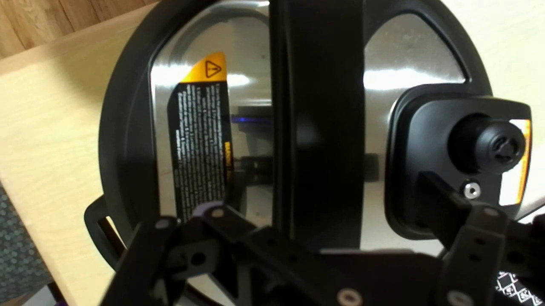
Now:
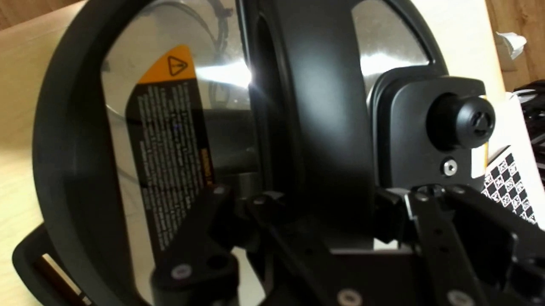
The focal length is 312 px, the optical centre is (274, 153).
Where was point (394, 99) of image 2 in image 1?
[414, 115]
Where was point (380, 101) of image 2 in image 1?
[401, 115]
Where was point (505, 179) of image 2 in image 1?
out of view
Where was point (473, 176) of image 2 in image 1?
[502, 203]
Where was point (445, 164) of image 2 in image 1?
[466, 186]
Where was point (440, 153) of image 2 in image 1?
[462, 174]
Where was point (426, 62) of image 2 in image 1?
[462, 80]
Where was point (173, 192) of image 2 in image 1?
[198, 176]
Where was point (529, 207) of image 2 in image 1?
out of view
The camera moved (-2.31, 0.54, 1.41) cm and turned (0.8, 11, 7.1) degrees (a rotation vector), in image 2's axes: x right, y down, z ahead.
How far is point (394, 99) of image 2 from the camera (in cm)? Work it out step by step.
Match in image 1: (414, 115)
Lens distortion: small
Without the rotation = (414, 115) rotated by (-0.8, -11, -7.1) degrees = (342, 109)
Disparity in x = 342 − 394 = -52 px
Pixels from centre = 342 − 274 = 68 px
Depth = (focal length × move right − pixels from centre × move ahead) ÷ disparity = (312 × (-2.31) − 68 × 1.41) ÷ (-52) = (-720.72 − 95.88) ÷ (-52) = -816.6 ÷ (-52) = 15.7 cm
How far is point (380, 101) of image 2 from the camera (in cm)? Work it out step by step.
Match in image 1: (401, 115)
Lens distortion: small
Without the rotation = (401, 115) rotated by (-0.8, -11, -7.1) degrees = (331, 110)
Disparity in x = 331 − 380 = -49 px
Pixels from centre = 331 − 274 = 57 px
Depth = (focal length × move right − pixels from centre × move ahead) ÷ disparity = (312 × (-2.31) − 57 × 1.41) ÷ (-49) = (-720.72 − 80.37) ÷ (-49) = -801.09 ÷ (-49) = 16.3 cm
